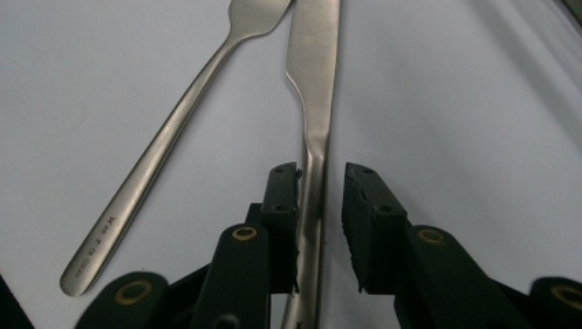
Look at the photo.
How far into the scene is the knife at column 315, row 55, counting from the camera? (Unit: millimeters) Leave out the unit. Not visible? Then just say "unknown".
130
Less than 280 millimetres from the camera: is that where the spot at column 557, row 155 is? (yes/no)
yes
